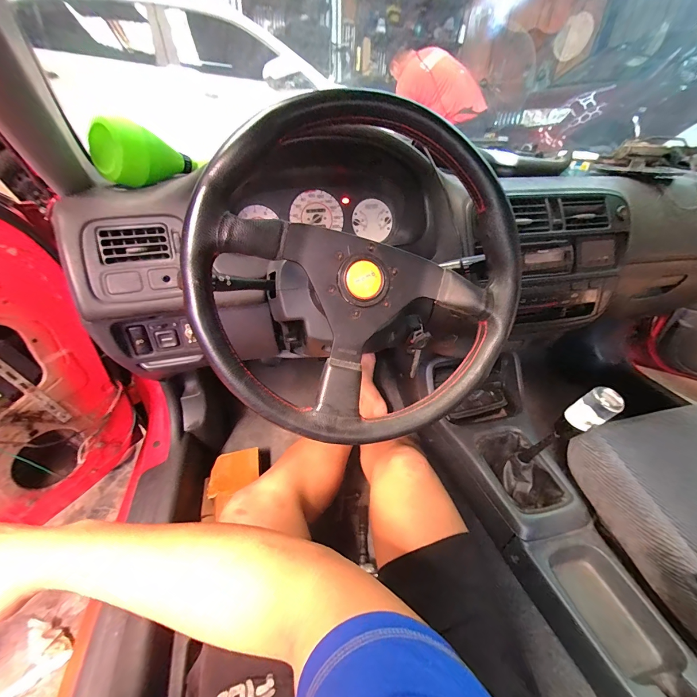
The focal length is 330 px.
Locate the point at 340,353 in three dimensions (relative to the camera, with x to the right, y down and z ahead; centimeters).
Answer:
(-0.9, 0.5, 34.2)

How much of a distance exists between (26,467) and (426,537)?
703 millimetres

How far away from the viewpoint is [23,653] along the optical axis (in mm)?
682

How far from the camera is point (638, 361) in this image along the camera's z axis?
1101mm

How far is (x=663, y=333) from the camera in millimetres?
1035

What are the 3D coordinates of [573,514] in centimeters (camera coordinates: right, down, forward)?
(38.7, 28.6, 56.3)

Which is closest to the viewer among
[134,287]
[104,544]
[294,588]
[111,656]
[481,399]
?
[294,588]

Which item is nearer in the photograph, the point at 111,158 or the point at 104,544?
the point at 104,544

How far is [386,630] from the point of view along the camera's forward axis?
0.698ft

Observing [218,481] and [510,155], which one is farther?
[218,481]

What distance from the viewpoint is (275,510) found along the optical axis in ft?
1.703

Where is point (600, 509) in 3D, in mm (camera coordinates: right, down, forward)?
(445, 284, 577)

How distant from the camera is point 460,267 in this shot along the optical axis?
43.9 centimetres

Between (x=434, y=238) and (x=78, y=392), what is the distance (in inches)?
28.29

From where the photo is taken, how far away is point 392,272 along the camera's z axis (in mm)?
348

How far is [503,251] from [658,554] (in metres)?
0.506

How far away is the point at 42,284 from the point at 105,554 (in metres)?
0.504

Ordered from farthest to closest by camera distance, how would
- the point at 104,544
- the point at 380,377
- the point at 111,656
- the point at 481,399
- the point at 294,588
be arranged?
the point at 380,377, the point at 481,399, the point at 111,656, the point at 104,544, the point at 294,588

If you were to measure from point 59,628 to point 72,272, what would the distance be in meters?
0.814

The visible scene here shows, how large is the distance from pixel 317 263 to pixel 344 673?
12.17 inches

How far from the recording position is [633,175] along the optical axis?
640 millimetres

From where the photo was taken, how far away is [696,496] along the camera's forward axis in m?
0.541
